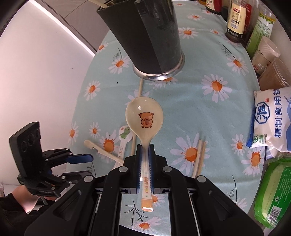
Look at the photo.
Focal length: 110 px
real distance the black utensil holder near (x=150, y=36) to the single chopstick near (x=140, y=87): 0.112 m
line length the cream capybara spoon near (x=143, y=118) to pixel (x=55, y=115): 1.428 m
depth to the single chopstick near (x=140, y=87): 0.220 m
